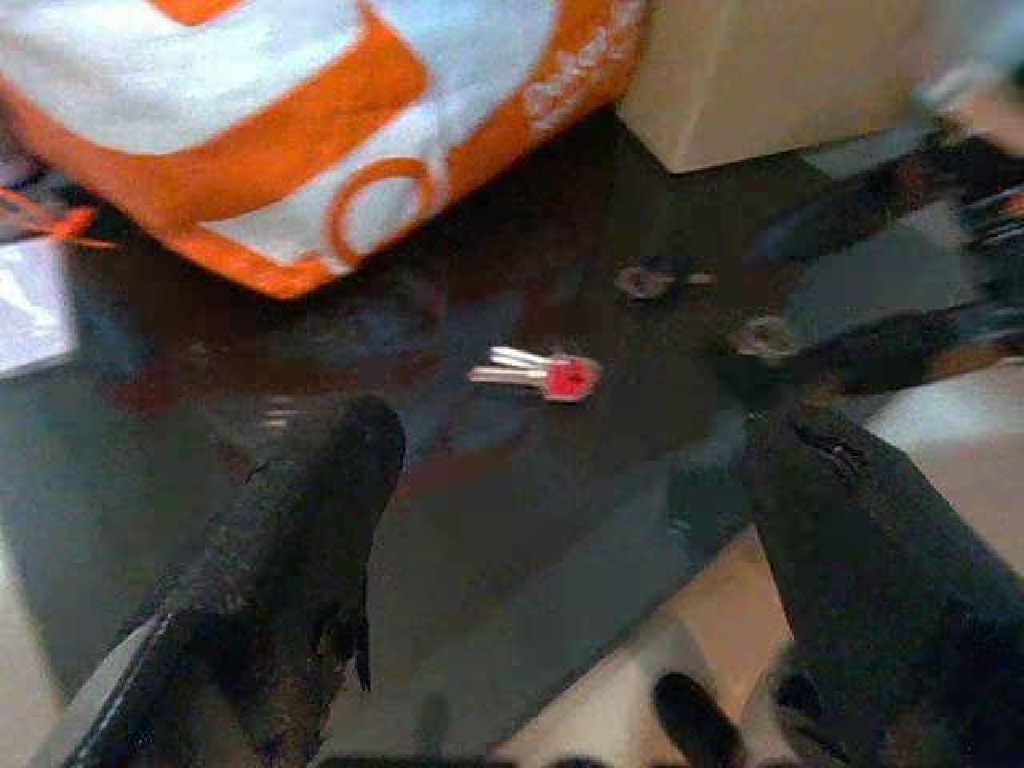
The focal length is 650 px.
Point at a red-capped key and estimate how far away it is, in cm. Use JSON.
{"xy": [564, 376], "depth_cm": 28.8}
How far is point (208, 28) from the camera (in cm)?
20.7
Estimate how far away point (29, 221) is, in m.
0.313
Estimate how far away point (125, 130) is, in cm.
22.8
